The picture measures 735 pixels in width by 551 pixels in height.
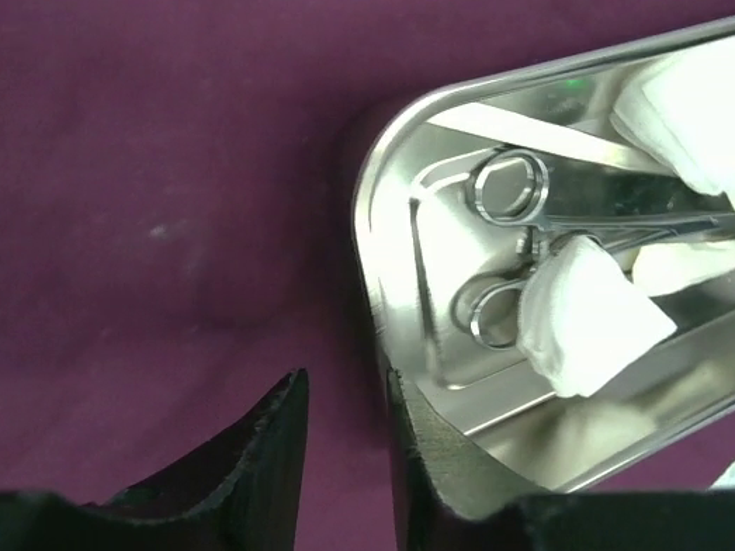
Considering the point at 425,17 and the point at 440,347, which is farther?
the point at 440,347

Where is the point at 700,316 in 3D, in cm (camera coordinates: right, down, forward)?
(15.9, 2.0, 25.6)

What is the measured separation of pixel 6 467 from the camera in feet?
0.533

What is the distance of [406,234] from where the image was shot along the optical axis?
0.182m

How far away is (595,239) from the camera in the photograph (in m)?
0.212

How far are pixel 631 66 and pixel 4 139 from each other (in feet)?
0.640

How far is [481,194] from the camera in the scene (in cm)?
18.6

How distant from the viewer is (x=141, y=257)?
0.513ft

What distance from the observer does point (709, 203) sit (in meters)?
0.235

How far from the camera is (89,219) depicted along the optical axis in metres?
0.148

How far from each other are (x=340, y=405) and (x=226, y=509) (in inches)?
5.45

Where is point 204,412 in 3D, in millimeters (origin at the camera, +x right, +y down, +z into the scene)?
(-54, 45, 181)

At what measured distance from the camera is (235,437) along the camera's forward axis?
0.096 m

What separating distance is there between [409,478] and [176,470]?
3.5 cm

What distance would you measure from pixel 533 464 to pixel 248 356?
118 mm

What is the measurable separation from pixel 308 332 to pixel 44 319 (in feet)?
0.254

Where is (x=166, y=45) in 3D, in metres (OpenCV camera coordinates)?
(-0.051, -0.058, 0.141)

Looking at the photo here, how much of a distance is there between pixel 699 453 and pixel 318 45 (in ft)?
1.020

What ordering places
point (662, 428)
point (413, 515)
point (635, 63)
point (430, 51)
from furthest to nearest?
point (662, 428), point (635, 63), point (430, 51), point (413, 515)

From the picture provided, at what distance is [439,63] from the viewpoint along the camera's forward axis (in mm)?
170

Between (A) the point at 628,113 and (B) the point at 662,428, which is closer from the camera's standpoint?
(A) the point at 628,113

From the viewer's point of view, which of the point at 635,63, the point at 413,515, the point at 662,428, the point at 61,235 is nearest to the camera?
the point at 413,515

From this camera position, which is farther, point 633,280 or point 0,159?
point 633,280
